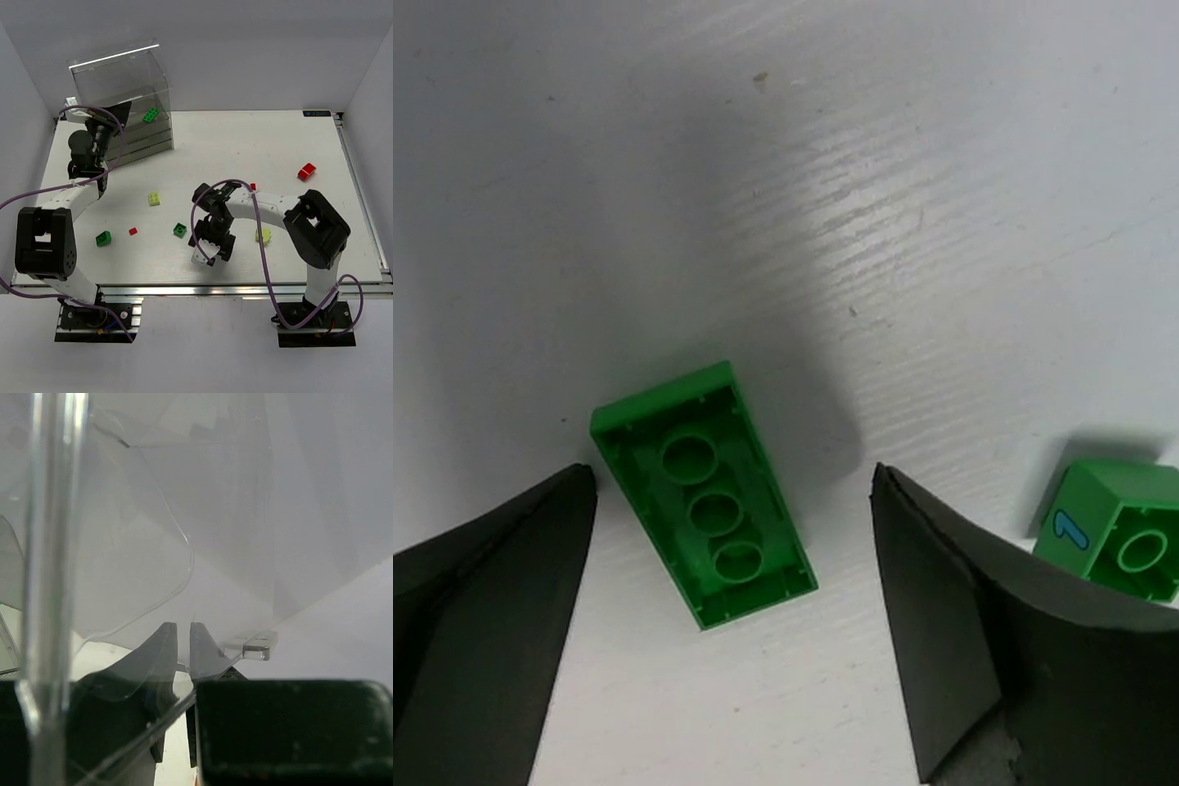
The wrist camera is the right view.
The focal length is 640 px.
> Which object lies further away from the lens, pixel column 713, row 231 or the smaller green brick @ column 1134, row 530? Reply in plain English.
Between the smaller green brick @ column 1134, row 530 and pixel column 713, row 231, the one that lies farther from the camera is the smaller green brick @ column 1134, row 530.
> Let me check the distance from the upturned long green brick @ column 706, row 500 to pixel column 558, row 423. Roughly is fine. Reply in plain English.
The straight-line distance between the upturned long green brick @ column 706, row 500 and pixel column 558, row 423 is 38 mm.
> Depth of pixel column 558, row 423 from the viewer? Roughly is fine. Reply in plain English.
The image puts pixel column 558, row 423 at a depth of 140 mm.
> The upturned long green brick @ column 706, row 500 — depth? Roughly is fine. Reply in plain English.
The distance between the lens and the upturned long green brick @ column 706, row 500 is 150 mm.
> Find out if the table @ column 971, row 196 is farther than 80 mm from the camera
yes
> How much more distant than pixel column 491, row 693 is pixel column 406, row 188? Roughly is fine. Reply in plain English.
The extra depth of pixel column 406, row 188 over pixel column 491, row 693 is 25 mm.
> Q: distance between the smaller green brick @ column 1134, row 530 and the table @ column 971, row 196? Roughly is fine. Reply in plain English.
distance from the smaller green brick @ column 1134, row 530 to the table @ column 971, row 196 is roughly 92 mm
